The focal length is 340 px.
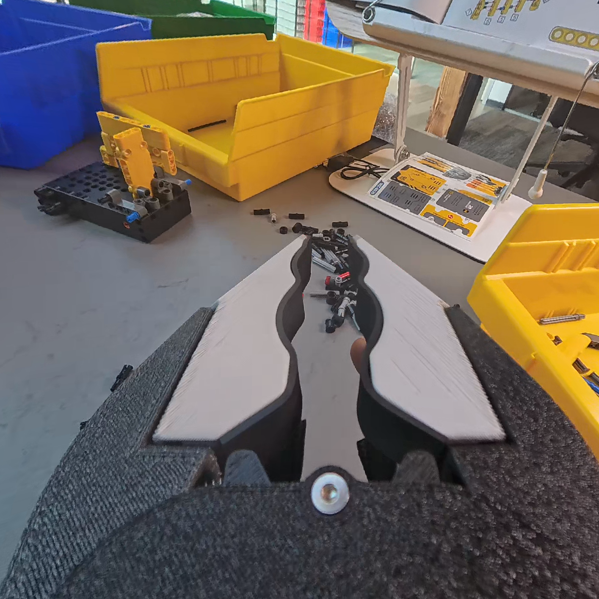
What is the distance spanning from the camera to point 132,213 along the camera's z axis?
0.923ft

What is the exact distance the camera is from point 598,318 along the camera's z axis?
261 mm

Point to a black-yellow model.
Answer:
(117, 188)

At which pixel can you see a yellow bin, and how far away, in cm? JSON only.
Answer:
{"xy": [587, 250], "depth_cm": 21.4}

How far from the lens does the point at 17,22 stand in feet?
1.672

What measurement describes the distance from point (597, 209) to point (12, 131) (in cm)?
48.6

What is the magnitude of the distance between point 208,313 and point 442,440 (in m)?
0.065

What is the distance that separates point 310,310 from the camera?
261 millimetres

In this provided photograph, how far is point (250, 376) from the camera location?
0.078 m

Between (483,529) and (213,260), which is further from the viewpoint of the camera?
(213,260)

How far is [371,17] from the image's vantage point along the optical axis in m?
0.275

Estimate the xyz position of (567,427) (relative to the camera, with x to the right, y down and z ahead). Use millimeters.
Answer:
(52, 24, 62)

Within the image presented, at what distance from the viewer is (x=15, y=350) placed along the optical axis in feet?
0.750

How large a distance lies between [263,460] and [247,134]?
0.290 m

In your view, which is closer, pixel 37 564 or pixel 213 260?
pixel 37 564

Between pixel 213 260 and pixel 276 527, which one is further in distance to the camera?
pixel 213 260

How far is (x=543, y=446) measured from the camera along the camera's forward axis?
6.0 centimetres

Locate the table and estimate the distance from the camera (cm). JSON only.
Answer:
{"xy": [37, 329], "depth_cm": 24.0}

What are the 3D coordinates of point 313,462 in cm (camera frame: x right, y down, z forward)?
(0.9, 8.5, 18.8)

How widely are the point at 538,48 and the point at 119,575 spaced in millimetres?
331
